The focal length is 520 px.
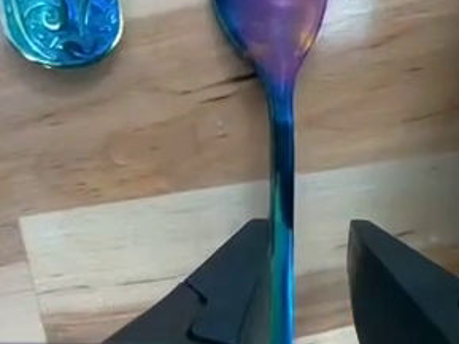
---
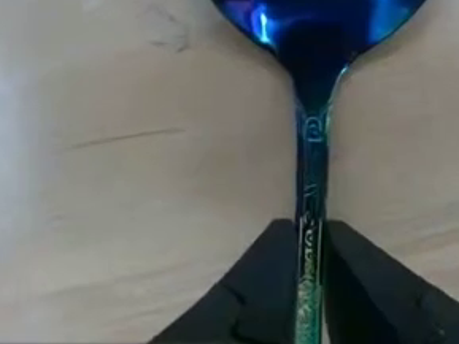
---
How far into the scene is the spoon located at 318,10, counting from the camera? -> ~9.3 cm
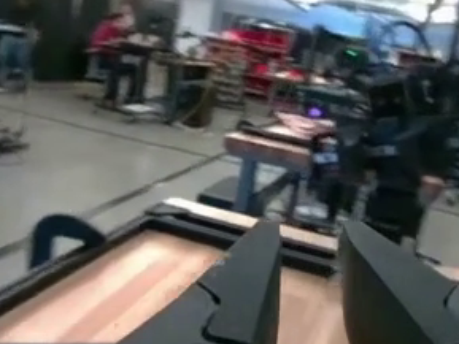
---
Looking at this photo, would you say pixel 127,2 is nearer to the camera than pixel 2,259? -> No
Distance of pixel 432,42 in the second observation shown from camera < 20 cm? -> Yes
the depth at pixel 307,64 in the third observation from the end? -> ~10.4 cm
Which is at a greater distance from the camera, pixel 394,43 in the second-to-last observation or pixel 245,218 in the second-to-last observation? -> Pixel 245,218 in the second-to-last observation
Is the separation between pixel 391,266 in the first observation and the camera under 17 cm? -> Yes
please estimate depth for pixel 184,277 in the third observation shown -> ~68.2 cm
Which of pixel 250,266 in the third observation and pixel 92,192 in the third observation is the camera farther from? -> Pixel 92,192 in the third observation
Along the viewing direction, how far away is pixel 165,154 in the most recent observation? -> ~512.3 cm
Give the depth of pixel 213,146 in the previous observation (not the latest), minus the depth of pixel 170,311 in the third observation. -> 4.6 cm
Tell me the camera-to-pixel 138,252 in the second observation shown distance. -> ~12.9 cm
